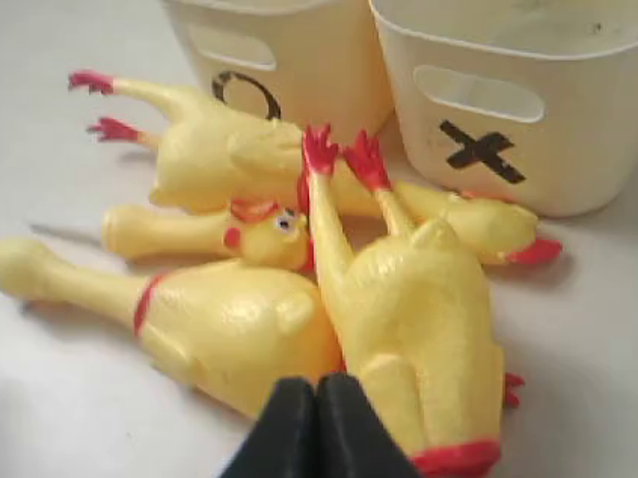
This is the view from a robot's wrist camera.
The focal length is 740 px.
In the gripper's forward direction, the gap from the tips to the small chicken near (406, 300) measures 23.0 centimetres.
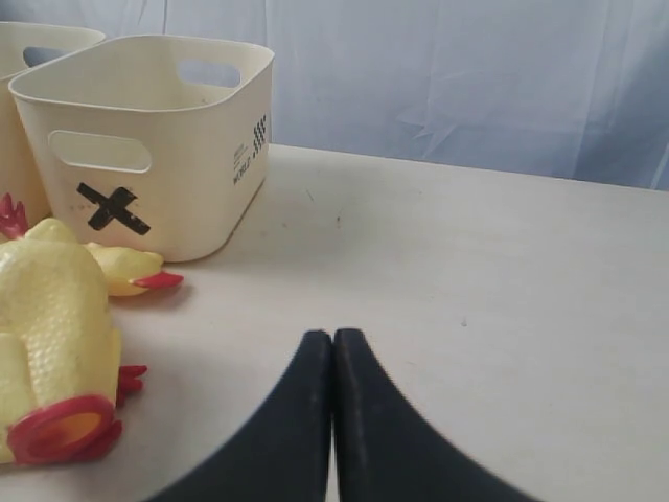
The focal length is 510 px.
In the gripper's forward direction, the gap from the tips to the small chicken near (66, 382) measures 11.9 centimetres.
